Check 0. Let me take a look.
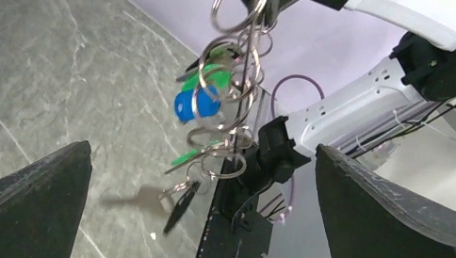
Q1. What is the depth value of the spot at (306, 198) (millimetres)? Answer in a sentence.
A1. In this image, the depth of the spot at (306, 198) is roughly 853 mm.

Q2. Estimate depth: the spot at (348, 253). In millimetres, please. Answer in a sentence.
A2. The distance from the camera to the spot at (348, 253) is 112 mm.

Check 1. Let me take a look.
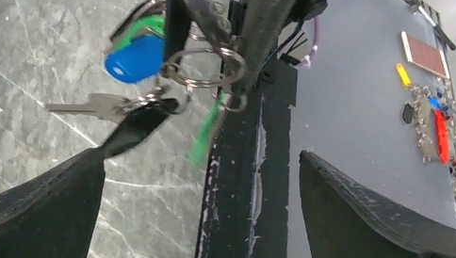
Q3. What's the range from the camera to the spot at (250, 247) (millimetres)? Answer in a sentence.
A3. Along the camera's viewing axis, the spot at (250, 247) is 470 mm out.

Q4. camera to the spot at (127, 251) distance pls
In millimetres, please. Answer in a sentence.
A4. The distance from the camera to the spot at (127, 251) is 396 mm.

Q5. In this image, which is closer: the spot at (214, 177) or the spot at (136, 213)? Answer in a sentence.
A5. From the camera's viewpoint, the closer of the spot at (214, 177) and the spot at (136, 213) is the spot at (136, 213).

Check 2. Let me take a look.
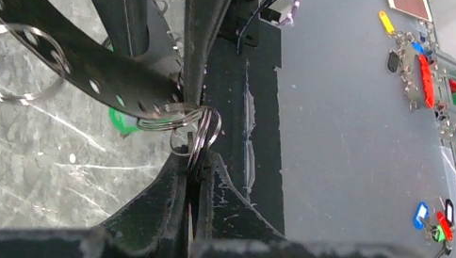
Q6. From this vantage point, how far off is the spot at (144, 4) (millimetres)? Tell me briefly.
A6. The depth of the spot at (144, 4) is 158 mm.

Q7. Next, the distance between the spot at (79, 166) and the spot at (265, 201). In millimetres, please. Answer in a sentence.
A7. A straight line from the spot at (79, 166) to the spot at (265, 201) would be 219 mm long.

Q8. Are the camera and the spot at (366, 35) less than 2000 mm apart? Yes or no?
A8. Yes.

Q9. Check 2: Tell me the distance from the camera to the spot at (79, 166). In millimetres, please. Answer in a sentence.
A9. The spot at (79, 166) appears at a camera distance of 386 mm.

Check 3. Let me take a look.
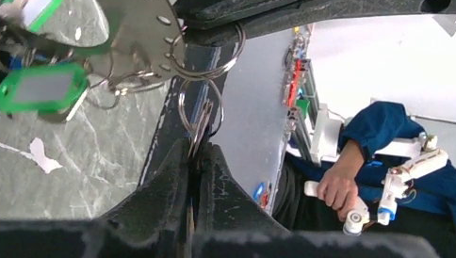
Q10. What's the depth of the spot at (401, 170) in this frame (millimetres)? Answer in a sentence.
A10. Measured from the camera, the spot at (401, 170) is 1035 mm away.

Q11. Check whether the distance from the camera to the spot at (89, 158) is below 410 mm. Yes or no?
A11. Yes.

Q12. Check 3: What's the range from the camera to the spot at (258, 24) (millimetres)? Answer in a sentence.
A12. The distance between the lens and the spot at (258, 24) is 118 mm.

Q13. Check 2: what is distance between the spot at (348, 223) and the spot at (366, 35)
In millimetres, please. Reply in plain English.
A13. Straight-line distance, the spot at (348, 223) to the spot at (366, 35): 346 mm.

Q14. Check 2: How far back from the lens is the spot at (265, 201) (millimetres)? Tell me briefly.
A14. The scene depth at the spot at (265, 201) is 491 mm.

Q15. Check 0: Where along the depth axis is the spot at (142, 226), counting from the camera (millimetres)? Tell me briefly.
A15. The spot at (142, 226) is at a depth of 570 mm.

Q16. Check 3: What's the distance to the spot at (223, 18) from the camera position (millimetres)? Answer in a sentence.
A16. The camera sees the spot at (223, 18) at a depth of 114 mm.

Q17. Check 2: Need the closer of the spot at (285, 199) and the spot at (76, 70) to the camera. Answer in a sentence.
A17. Between the spot at (76, 70) and the spot at (285, 199), the nearer to the camera turns out to be the spot at (76, 70).

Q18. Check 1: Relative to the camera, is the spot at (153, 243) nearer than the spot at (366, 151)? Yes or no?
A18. Yes.

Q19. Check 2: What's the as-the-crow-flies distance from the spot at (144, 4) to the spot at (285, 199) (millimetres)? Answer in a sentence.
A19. From the spot at (144, 4) to the spot at (285, 199) it is 393 mm.

